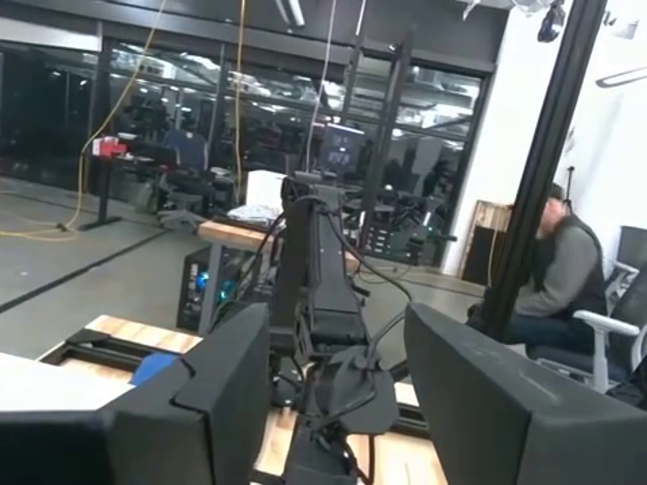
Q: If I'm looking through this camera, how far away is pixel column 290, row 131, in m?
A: Approximately 4.839 meters.
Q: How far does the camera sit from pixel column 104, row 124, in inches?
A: 186.8 inches, roughly.
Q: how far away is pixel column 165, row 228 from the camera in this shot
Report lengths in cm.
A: About 488.8 centimeters.
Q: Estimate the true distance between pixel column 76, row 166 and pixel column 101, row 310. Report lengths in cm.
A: ~271.1 centimeters
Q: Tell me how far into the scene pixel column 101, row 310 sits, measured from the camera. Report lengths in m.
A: 2.845 meters from the camera.
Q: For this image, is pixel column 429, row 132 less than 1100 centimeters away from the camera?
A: yes
